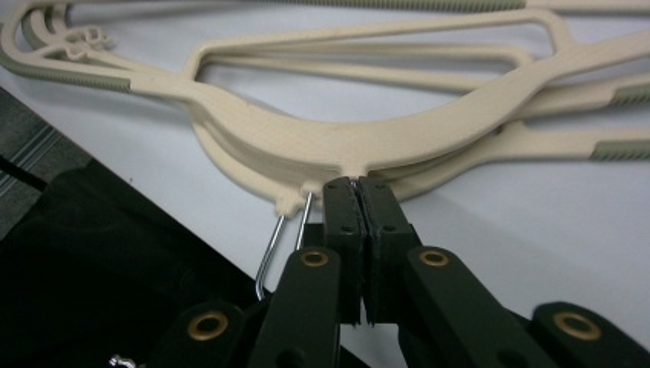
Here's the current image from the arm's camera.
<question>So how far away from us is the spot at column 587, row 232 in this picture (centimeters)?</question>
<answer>Approximately 10.4 cm</answer>
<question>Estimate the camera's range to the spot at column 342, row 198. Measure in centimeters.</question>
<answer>Approximately 8.6 cm</answer>
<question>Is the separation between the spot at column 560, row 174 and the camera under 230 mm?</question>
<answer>Yes</answer>
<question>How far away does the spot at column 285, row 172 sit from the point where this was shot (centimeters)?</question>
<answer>Approximately 11.0 cm</answer>
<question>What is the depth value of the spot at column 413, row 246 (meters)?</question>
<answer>Approximately 0.073 m</answer>
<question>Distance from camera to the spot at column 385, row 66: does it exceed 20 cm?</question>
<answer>No</answer>
